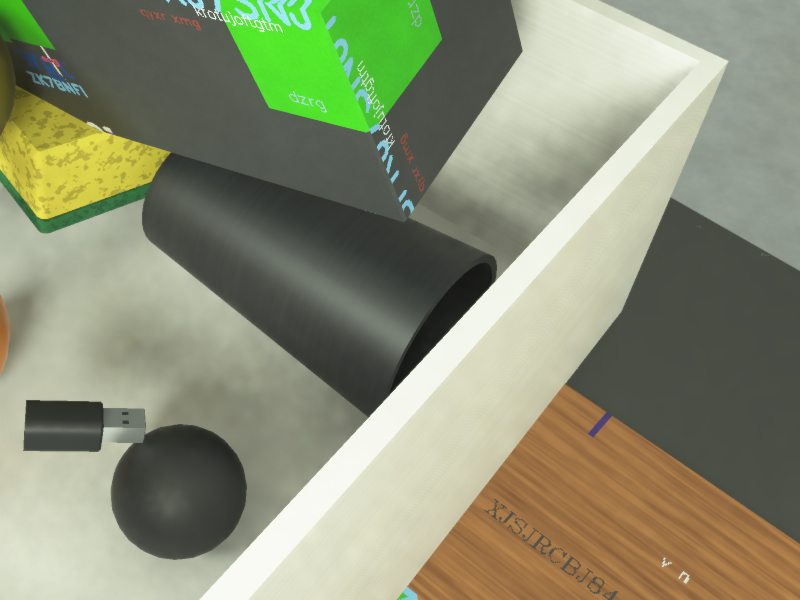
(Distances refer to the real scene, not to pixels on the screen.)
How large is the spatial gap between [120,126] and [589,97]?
0.157 meters

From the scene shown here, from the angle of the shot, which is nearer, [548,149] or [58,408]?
[58,408]

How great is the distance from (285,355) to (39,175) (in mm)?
104

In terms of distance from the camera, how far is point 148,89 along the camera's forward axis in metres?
0.306

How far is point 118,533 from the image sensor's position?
0.324m

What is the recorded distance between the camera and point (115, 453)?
1.125 ft

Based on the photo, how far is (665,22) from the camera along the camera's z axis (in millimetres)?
1684

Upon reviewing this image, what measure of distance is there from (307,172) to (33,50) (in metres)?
0.103

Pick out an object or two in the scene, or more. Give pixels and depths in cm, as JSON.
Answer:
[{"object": "ball", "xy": [178, 492], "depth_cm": 29.5}, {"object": "cup", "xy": [317, 272], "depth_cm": 32.9}]

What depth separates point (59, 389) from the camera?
1.170 feet

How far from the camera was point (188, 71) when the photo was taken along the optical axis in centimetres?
28.4

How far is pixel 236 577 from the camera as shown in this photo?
19.4 cm

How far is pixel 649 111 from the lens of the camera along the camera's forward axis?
348mm

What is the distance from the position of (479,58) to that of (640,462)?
15.8cm

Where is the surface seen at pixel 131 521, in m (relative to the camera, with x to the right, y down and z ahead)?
(-0.076, 0.063, 0.298)

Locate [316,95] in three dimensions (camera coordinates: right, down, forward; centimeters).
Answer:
(-2.1, -5.0, 25.9)

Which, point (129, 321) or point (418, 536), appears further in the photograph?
point (129, 321)

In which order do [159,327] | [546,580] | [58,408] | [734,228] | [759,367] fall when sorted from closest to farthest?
[58,408], [546,580], [159,327], [759,367], [734,228]
